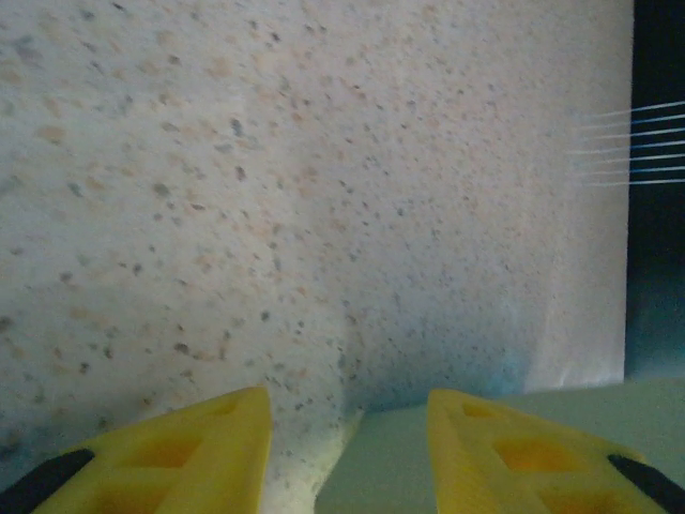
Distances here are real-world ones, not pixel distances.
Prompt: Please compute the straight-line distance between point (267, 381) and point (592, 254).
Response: approx 43.6 cm

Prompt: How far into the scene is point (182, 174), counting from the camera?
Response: 9.8 cm from the camera.

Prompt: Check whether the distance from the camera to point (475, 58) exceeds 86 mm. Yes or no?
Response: yes

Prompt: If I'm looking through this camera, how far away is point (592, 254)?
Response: About 44.3 cm.

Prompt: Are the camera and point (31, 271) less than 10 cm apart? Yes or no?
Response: yes

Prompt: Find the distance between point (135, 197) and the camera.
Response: Maybe 9.0 cm.

